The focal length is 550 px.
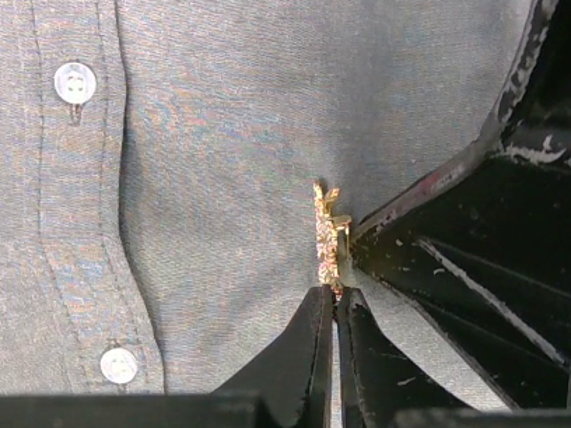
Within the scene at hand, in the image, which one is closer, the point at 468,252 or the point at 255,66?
the point at 468,252

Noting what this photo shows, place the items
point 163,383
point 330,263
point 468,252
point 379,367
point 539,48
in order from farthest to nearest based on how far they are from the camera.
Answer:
point 163,383
point 330,263
point 468,252
point 379,367
point 539,48

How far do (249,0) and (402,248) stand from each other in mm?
86

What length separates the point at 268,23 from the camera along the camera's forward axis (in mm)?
164

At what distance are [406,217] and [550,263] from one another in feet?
0.12

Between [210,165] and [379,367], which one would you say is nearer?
[379,367]

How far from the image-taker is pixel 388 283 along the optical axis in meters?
0.15

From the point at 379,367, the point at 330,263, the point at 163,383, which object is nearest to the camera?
the point at 379,367

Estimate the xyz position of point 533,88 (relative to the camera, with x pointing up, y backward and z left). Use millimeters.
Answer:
(18, -75, -35)

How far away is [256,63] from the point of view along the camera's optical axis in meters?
0.17

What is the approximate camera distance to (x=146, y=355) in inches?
6.87

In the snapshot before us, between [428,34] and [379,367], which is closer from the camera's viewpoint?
[379,367]

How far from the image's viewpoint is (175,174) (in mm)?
169

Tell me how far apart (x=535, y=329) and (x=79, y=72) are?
140mm

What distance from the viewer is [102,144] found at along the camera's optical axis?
16.6 cm

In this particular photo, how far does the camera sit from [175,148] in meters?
0.17

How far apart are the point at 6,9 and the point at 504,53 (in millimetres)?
147

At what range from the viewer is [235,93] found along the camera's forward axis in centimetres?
16.7

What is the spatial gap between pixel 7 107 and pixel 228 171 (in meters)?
0.07

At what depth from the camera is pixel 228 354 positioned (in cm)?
17.6

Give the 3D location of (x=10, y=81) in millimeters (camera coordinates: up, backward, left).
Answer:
(38, -165, 79)

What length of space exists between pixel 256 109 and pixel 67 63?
0.181ft

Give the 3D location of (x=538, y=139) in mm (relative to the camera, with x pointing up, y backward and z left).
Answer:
(11, -79, -38)
